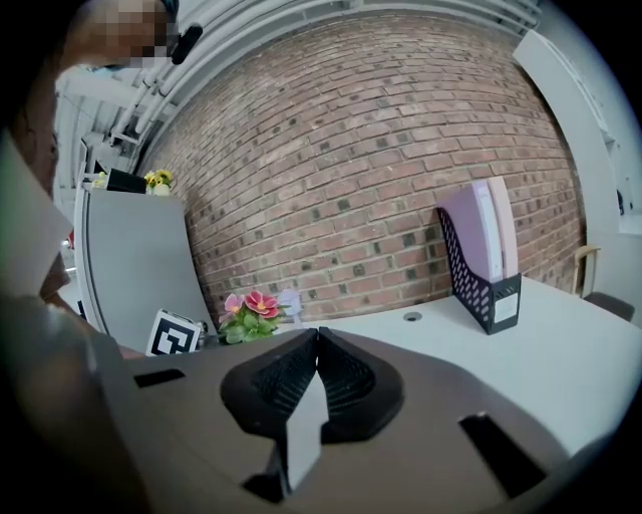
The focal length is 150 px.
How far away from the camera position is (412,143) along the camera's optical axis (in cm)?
41.9

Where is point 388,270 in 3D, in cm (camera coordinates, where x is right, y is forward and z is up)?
(23.2, 50.1, -5.7)

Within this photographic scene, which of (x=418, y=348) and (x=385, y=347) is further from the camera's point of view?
(x=418, y=348)

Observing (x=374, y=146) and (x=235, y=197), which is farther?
(x=235, y=197)

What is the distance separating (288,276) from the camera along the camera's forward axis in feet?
1.970

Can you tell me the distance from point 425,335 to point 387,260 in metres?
0.264

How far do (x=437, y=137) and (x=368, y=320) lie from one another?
2.344 feet

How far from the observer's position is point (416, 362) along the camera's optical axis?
5.6cm

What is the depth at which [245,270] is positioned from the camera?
2.148 ft

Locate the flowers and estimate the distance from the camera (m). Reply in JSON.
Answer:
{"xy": [248, 314], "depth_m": 0.220}

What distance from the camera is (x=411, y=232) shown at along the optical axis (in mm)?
467

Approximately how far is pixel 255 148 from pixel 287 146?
0.167m

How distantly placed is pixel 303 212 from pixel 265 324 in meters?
0.425

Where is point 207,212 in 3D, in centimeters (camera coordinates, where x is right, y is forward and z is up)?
(-61.5, 68.4, 22.4)

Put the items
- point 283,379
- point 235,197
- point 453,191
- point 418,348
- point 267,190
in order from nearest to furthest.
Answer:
1. point 283,379
2. point 418,348
3. point 453,191
4. point 267,190
5. point 235,197

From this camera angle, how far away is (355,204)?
501 millimetres

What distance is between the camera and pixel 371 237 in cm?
50.2

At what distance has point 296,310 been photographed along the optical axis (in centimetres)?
45.0
